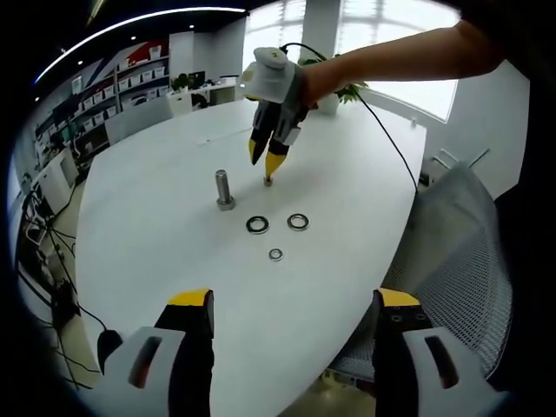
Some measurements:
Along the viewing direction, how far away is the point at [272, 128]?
About 28.6 centimeters.

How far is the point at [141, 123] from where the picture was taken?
About 69.2 centimeters.

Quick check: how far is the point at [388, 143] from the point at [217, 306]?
About 80.4 centimeters.

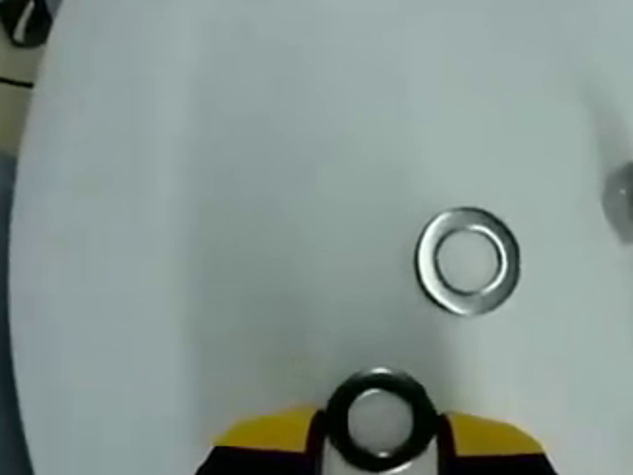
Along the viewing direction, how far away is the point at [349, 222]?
About 13.3 centimeters.

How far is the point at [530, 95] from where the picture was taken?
About 13.5 centimeters.

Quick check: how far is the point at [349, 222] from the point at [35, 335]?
About 14.1 centimeters.

